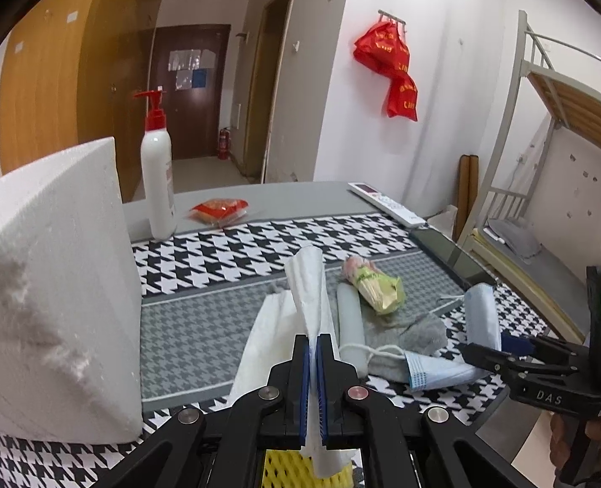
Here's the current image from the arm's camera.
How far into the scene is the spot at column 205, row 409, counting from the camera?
The spot at column 205, row 409 appears at a camera distance of 14.8 centimeters.
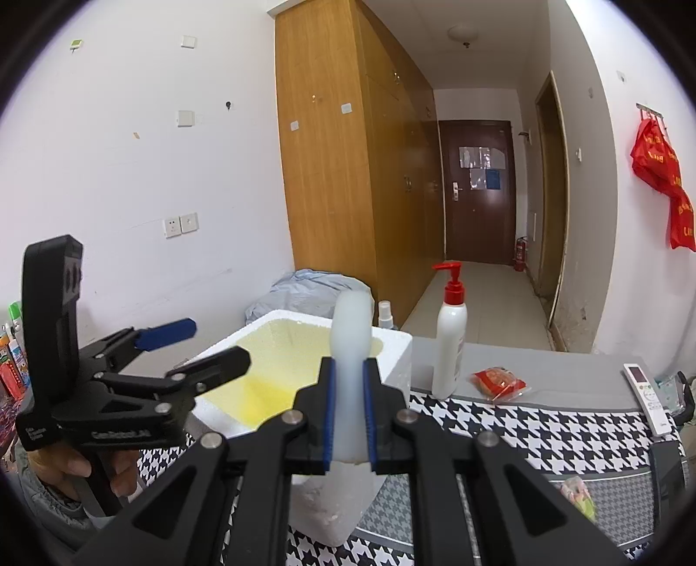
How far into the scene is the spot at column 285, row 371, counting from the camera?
The spot at column 285, row 371 appears at a camera distance of 32.2 centimeters.
